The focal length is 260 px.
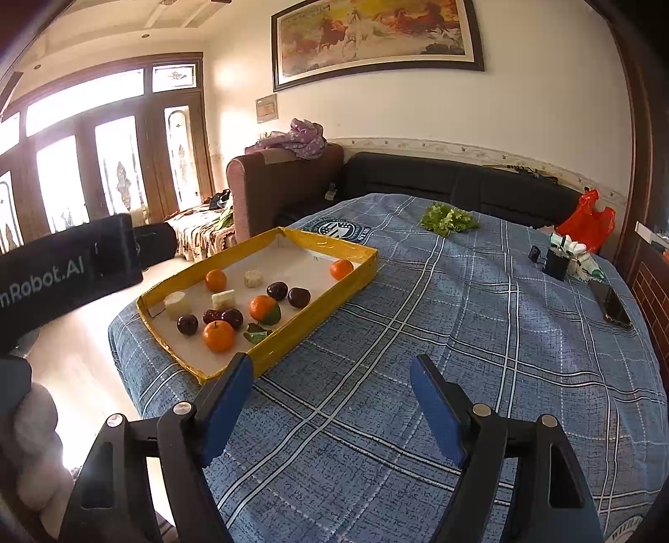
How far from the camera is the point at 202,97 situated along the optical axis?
93.26 inches

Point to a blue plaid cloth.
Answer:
[419,317]

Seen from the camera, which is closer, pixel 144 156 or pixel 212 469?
pixel 212 469

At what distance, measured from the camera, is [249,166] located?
128.4cm

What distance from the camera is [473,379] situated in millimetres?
226

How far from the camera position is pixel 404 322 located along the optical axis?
0.311 m

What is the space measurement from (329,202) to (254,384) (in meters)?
1.594

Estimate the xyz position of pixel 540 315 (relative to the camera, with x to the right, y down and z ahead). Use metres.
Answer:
(0.301, 0.039, 0.278)

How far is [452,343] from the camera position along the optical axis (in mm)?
272

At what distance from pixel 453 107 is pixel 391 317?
1750 millimetres

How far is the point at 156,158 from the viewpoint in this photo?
224.7cm

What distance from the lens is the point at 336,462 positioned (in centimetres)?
16.7

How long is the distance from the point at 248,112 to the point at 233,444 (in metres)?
3.046

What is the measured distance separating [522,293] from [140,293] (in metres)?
2.517

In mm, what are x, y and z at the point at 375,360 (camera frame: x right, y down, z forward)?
(47, 76, 260)

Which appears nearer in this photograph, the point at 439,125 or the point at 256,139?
the point at 439,125

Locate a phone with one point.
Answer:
(612, 308)

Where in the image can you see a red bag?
[588, 223]

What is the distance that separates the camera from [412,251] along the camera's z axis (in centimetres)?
46.2

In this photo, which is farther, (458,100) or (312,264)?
(458,100)
